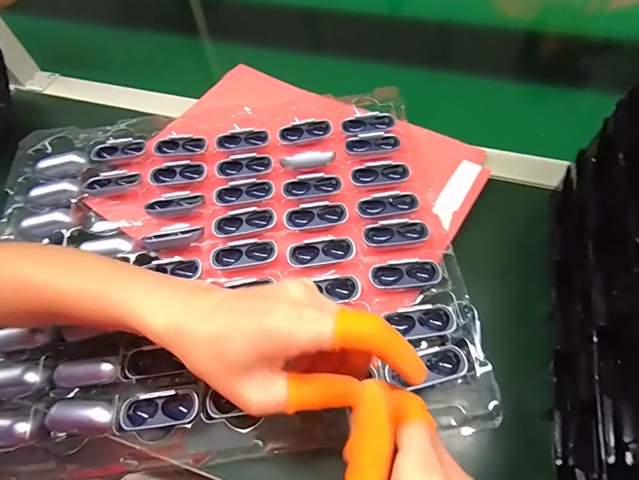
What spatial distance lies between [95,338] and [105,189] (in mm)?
155

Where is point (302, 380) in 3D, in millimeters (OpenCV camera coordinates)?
(-9, 74, 197)

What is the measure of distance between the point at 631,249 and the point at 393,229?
0.170 metres

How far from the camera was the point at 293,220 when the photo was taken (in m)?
0.366

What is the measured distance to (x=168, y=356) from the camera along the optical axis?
0.311 m

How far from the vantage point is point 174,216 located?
376 mm

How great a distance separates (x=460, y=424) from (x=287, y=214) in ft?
0.745

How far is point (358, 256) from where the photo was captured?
1.103 feet

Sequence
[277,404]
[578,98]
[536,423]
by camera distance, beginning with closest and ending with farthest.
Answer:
[277,404] < [536,423] < [578,98]

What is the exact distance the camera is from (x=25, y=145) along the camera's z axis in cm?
40.8

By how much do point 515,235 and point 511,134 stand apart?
0.194 m

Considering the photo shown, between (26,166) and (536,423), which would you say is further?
(26,166)

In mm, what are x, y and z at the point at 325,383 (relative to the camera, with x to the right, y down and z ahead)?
(3, 74, 195)

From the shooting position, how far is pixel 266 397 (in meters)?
0.187

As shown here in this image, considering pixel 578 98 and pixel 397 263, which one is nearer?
pixel 397 263

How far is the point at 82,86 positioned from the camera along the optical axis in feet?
1.767

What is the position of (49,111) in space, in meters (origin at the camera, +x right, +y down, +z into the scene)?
(-0.367, -0.175, 0.513)

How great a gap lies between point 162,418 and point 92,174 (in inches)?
10.57

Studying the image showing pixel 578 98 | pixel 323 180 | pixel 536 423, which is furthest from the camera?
pixel 578 98

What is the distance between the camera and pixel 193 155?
1.335 feet

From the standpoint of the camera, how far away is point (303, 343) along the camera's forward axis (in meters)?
0.172

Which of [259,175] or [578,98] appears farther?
[578,98]

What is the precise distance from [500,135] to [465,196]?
0.634 feet
